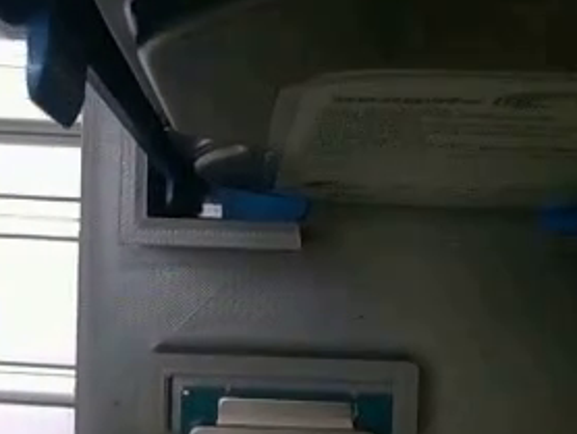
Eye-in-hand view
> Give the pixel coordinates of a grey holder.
<401, 381>
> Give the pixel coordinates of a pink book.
The camera can't see the pink book from here.
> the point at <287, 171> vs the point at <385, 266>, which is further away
the point at <385, 266>
